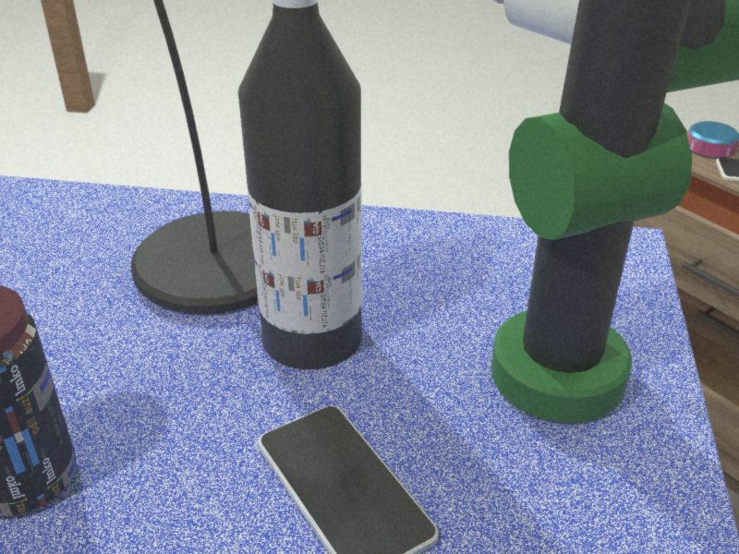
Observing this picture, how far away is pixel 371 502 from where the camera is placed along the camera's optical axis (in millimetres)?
568

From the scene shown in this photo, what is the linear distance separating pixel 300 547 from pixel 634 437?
0.881ft

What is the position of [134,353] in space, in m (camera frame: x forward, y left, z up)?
(0.706, 0.203, -0.066)

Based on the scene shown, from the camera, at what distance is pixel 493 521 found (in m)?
0.566

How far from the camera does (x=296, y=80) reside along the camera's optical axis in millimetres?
548

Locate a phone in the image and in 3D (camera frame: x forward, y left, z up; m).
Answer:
(345, 487), at (0.579, 0.017, -0.149)

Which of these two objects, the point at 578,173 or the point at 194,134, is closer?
the point at 578,173

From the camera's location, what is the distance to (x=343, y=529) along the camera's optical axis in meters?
0.551

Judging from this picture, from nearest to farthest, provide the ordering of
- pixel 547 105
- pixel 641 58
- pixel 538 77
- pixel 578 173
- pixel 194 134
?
pixel 641 58, pixel 578 173, pixel 194 134, pixel 547 105, pixel 538 77

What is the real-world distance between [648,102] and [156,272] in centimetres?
46.9

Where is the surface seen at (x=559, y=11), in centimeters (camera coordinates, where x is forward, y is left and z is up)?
(65.8, -15.3, 21.4)

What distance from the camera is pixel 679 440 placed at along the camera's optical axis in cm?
62.6

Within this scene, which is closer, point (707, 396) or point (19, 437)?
point (19, 437)

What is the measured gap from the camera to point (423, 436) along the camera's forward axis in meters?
0.629

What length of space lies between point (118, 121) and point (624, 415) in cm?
291.5

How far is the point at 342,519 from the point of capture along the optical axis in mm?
557

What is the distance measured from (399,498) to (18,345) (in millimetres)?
271

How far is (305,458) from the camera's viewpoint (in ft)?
1.970
